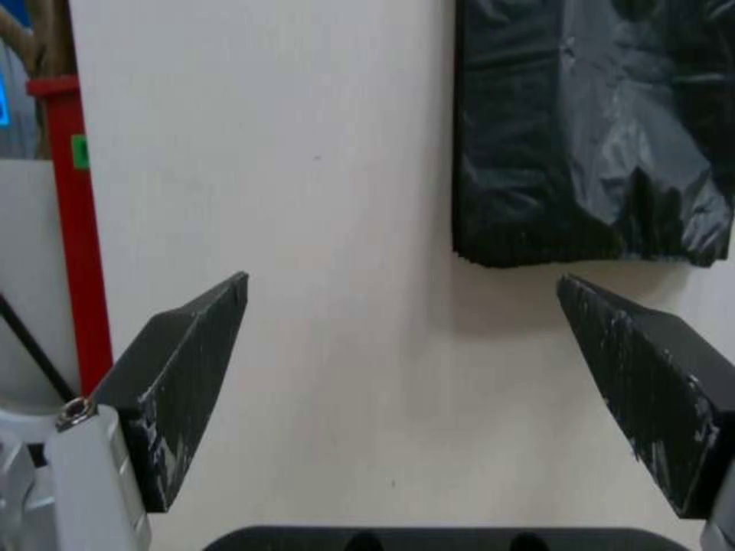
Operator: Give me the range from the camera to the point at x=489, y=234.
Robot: 356 millimetres
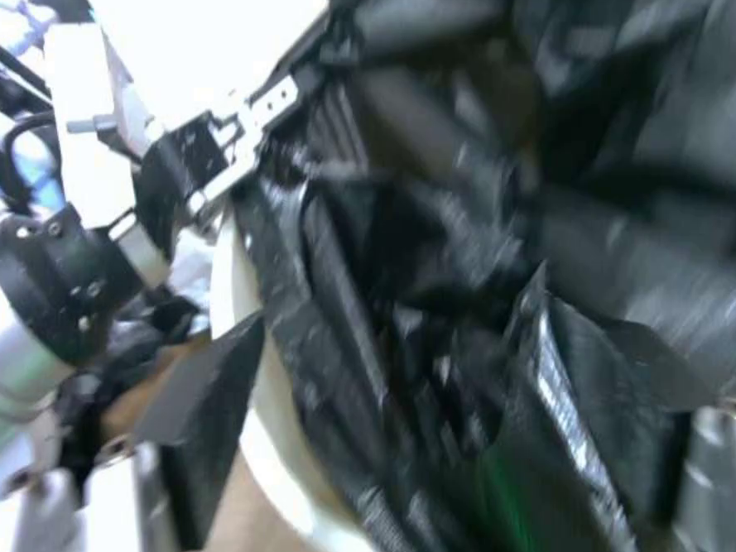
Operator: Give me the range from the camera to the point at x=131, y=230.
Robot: 210 millimetres
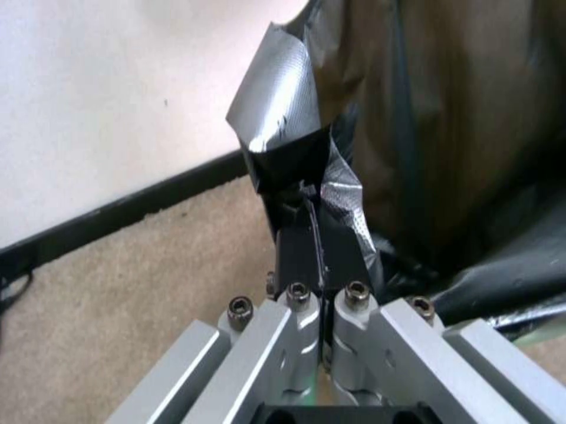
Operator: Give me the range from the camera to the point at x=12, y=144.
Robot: 420 millimetres
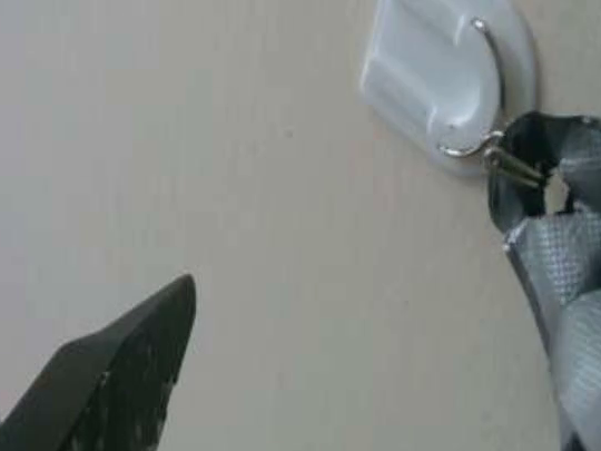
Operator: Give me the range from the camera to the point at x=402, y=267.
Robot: 169 millimetres
